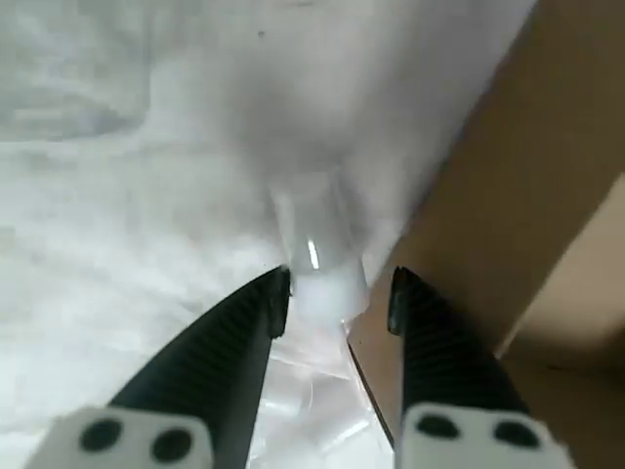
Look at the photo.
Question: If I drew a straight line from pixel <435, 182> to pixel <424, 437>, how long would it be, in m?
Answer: Close to 0.093 m.

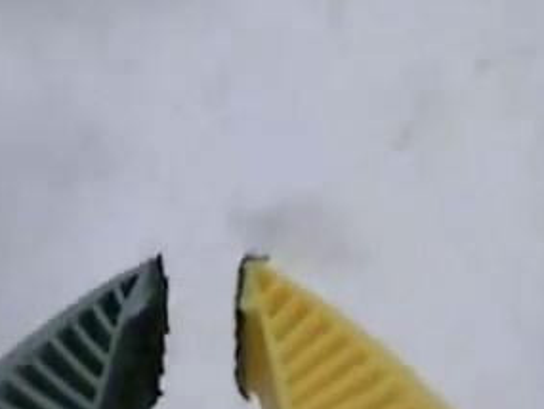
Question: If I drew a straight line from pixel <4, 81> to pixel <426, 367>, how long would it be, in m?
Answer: Close to 0.111 m.

